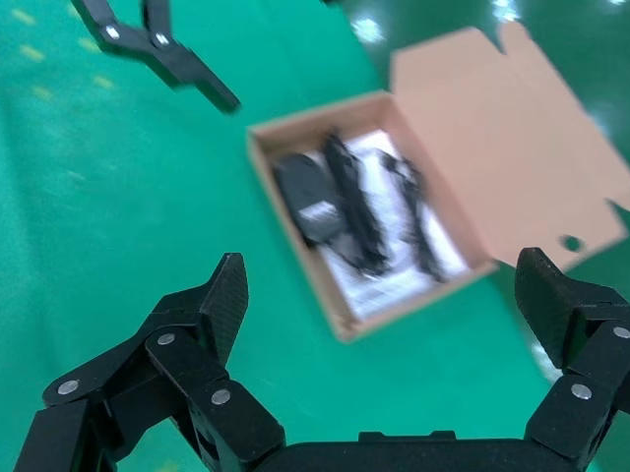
What is the distance between the camera and the box seen at x=310, y=265? I need it in centimetres. 47 centimeters.
Which is closer: pixel x=504, y=80, pixel x=471, y=262? Pixel x=471, y=262.
what depth is the mouse seen at x=312, y=197 at
I need it in centimetres. 49 centimeters.
Looking at this photo, what's the depth of pixel x=51, y=35? I need it in centimetres. 56 centimeters.
From this vantage point, how far off is pixel x=320, y=168? I need it in centimetres. 51 centimeters.
Distance, the mouse seen at x=312, y=197 to the box seen at x=310, y=265? I need it in centimetres. 8 centimeters.
